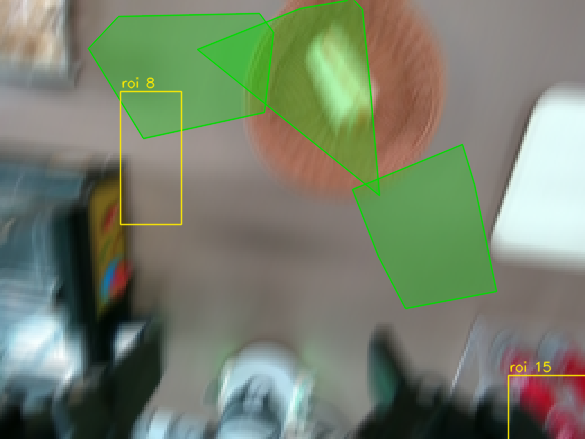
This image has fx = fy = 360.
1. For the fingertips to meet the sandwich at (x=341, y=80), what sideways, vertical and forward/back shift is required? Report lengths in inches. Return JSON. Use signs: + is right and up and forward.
{"right_in": 3.0, "up_in": 7.5, "forward_in": 13.7}
